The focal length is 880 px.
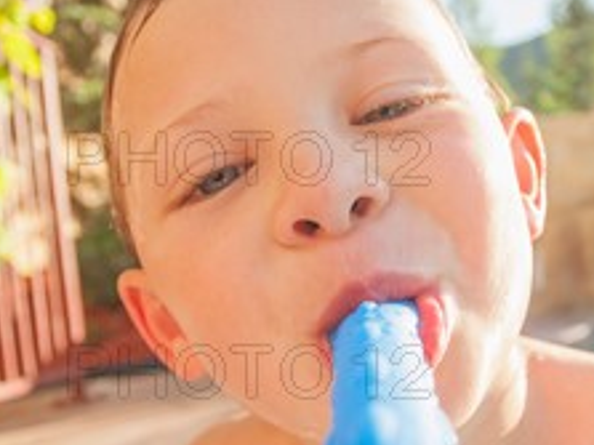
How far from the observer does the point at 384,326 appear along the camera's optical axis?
833mm

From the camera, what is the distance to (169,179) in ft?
3.61

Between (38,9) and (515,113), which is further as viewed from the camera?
(38,9)

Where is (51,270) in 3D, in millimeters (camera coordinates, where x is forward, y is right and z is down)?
(5464, -1500, 295)

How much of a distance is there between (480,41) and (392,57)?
3832 cm

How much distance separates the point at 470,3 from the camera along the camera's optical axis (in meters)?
40.9

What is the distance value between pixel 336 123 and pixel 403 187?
0.34 ft

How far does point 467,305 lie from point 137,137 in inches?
18.6

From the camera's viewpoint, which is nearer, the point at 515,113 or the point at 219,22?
the point at 219,22

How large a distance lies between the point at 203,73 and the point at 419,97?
26 centimetres

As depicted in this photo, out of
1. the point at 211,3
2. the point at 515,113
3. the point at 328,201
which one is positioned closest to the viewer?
the point at 328,201

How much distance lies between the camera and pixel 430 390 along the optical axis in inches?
29.0

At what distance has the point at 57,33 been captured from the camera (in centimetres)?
1047

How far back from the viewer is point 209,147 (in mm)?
1036

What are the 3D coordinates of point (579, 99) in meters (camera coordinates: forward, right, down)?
(32.26, 10.44, -4.53)

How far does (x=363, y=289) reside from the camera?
93 cm

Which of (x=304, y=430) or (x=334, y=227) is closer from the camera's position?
(x=334, y=227)

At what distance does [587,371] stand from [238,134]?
31.1 inches

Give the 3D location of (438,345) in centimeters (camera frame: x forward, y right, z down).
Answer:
(91, 15, 13)

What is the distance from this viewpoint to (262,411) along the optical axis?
44.7 inches

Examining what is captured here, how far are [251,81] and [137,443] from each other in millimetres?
2859

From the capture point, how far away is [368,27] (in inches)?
40.8

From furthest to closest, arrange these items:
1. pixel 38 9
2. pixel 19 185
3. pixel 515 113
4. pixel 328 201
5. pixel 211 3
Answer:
pixel 19 185, pixel 38 9, pixel 515 113, pixel 211 3, pixel 328 201
